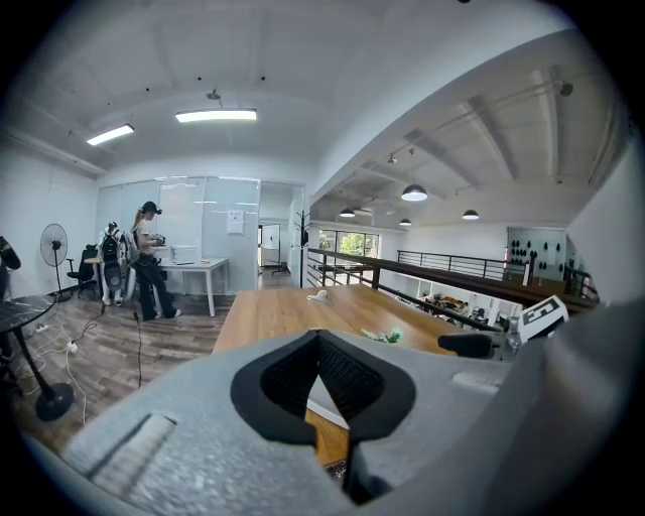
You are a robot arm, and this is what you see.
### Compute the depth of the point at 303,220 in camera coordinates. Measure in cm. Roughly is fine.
I'd estimate 298 cm.

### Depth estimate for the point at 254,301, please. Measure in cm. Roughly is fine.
Close to 81 cm.

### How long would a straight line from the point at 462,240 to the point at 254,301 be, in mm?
Close to 6911 mm.

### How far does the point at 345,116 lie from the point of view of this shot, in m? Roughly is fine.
The camera is 1.79 m from the point at 345,116.

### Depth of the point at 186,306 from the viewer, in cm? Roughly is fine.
200 cm.

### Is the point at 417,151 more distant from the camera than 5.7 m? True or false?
False.

